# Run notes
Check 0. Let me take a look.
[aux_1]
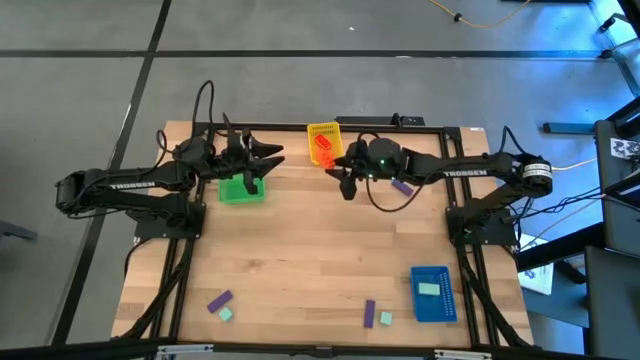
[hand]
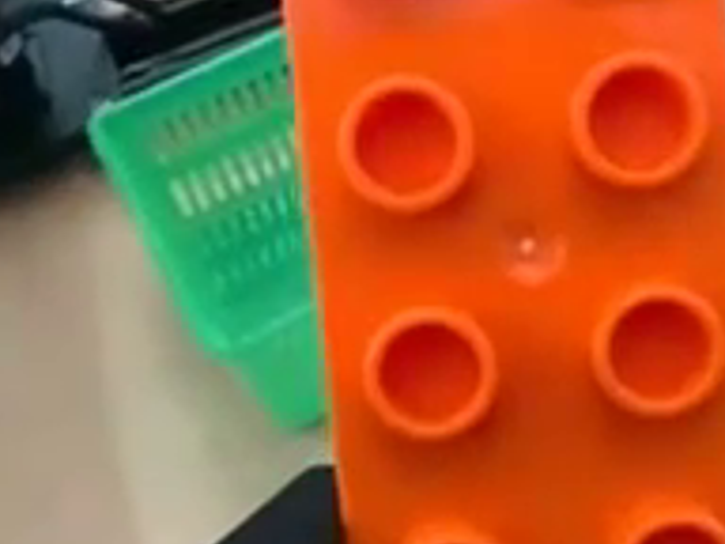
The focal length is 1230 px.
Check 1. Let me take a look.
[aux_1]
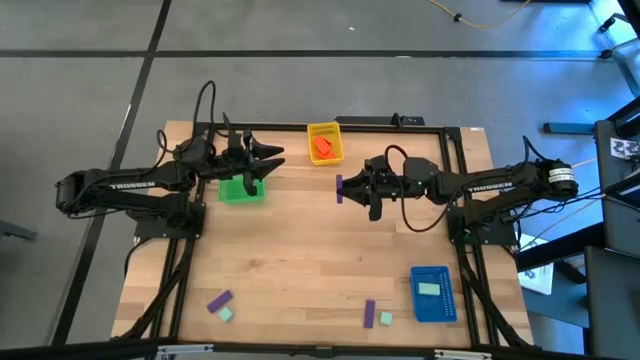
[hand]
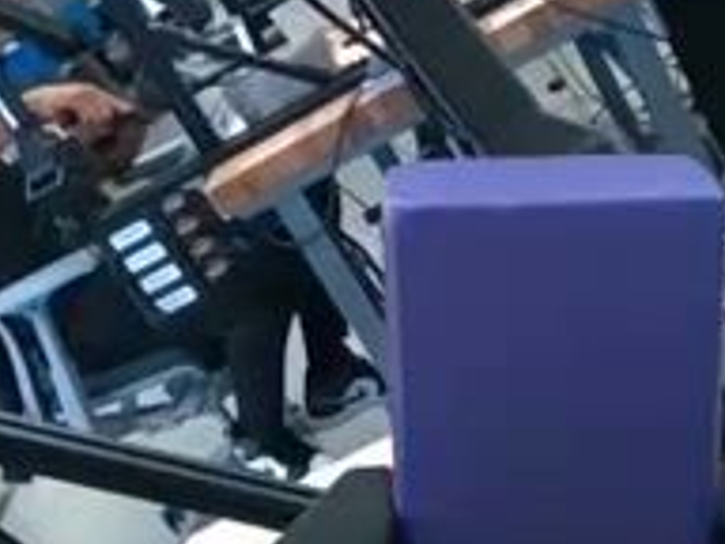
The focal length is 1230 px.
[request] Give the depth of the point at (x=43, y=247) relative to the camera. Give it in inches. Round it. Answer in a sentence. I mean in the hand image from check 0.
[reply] That's 19 inches.
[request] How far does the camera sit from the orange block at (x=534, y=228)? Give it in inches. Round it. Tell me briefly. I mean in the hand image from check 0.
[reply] Close to 4 inches.
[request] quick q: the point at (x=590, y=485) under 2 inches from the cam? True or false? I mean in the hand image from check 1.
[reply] False.
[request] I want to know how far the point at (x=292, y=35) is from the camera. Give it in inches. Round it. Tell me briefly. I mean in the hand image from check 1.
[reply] 88 inches or so.
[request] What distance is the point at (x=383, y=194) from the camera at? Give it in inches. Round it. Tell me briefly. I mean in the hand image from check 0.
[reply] About 3 inches from the camera.
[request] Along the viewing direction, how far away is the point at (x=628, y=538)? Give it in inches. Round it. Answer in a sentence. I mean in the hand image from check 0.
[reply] It's roughly 3 inches from the lens.
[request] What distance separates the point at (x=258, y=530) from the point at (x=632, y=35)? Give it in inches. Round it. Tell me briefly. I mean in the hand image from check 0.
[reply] About 2 inches apart.
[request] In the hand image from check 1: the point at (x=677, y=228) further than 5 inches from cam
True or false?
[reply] False.
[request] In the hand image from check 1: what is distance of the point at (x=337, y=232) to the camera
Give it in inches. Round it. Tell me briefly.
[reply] 75 inches.
